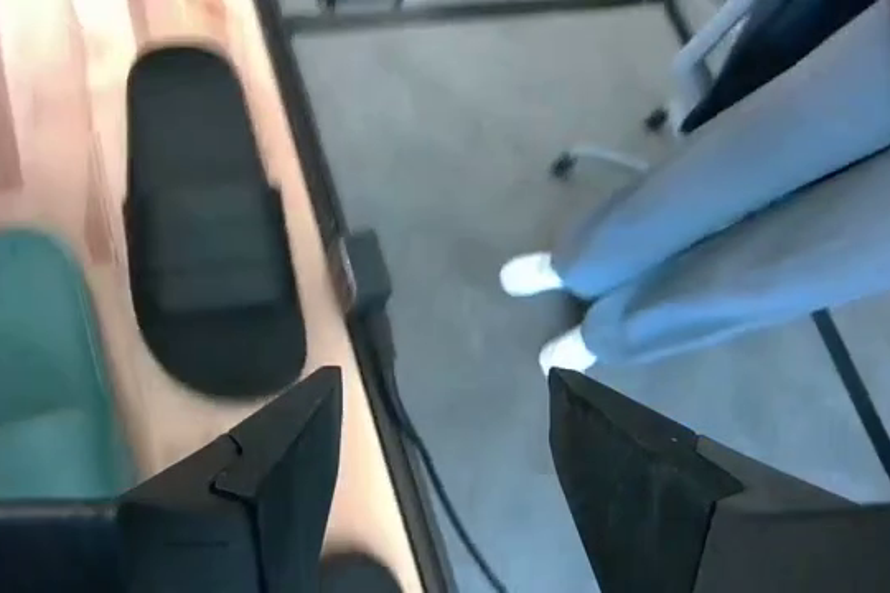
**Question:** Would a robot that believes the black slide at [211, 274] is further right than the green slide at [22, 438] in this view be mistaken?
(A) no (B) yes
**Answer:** A

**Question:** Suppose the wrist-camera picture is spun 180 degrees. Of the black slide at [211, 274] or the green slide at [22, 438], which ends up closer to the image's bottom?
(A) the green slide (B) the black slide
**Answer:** B

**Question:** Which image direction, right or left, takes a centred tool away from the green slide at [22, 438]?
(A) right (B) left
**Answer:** A

